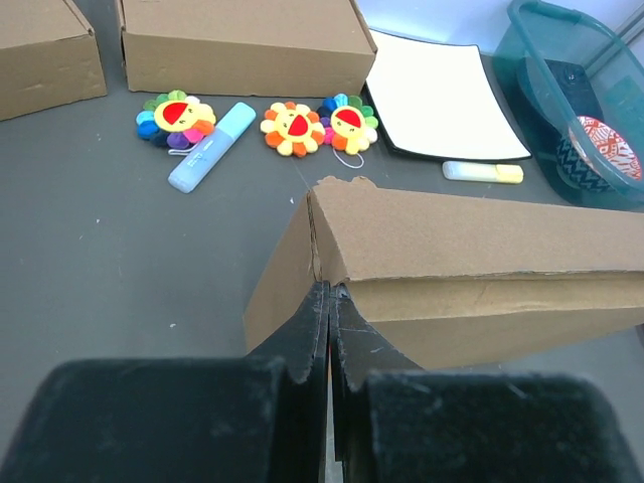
Question: Pushing it away from the image centre, which direction does the blue marker near (213, 146) go: right or left?
Answer: left

Question: Would shoving the box near (435, 277) rightward bring it closer to the middle of the picture?
Answer: no

